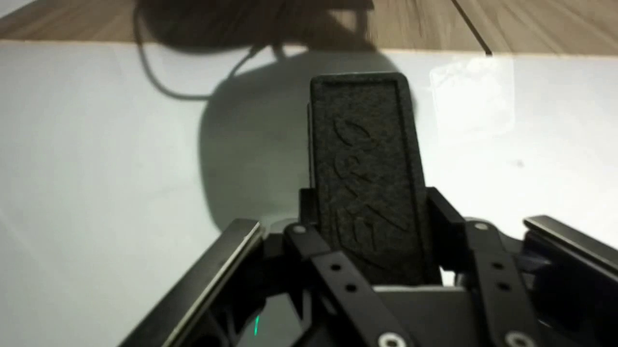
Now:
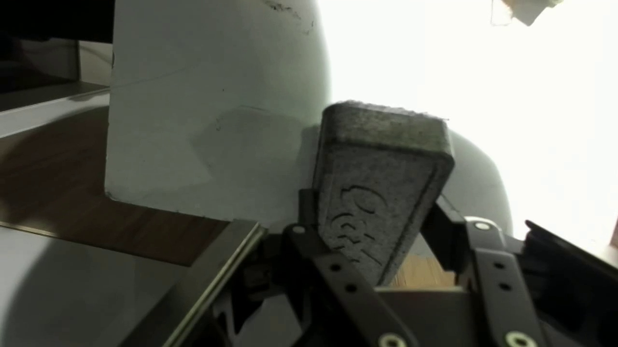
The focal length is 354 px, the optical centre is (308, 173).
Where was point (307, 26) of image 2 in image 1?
out of view
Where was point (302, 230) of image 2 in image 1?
on the gripper
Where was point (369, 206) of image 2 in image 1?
moved
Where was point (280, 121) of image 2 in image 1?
out of view
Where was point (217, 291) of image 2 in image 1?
on the gripper
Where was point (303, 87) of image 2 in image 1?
out of view
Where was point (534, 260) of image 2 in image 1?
on the gripper
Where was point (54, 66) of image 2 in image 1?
out of view
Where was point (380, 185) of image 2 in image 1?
moved
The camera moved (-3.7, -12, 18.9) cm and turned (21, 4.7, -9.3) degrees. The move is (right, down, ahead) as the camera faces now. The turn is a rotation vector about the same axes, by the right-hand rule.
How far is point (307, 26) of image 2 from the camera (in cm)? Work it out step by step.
Same point in image 1: out of view, so can't triangulate
Estimated depth: about 19.4 cm
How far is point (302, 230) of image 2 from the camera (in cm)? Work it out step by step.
Same point in image 1: it moves with the camera, so can't triangulate
Estimated depth: about 12.2 cm
